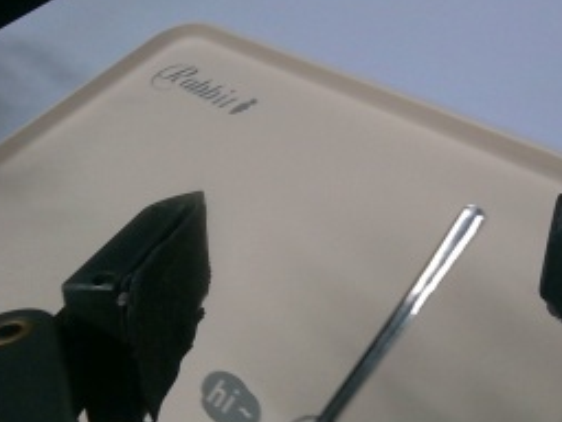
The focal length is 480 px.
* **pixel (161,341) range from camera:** 76mm
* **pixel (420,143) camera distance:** 260mm
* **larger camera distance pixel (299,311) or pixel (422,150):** pixel (422,150)
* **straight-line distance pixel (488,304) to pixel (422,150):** 96mm
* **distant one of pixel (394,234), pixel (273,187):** pixel (273,187)
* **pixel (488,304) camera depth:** 195mm
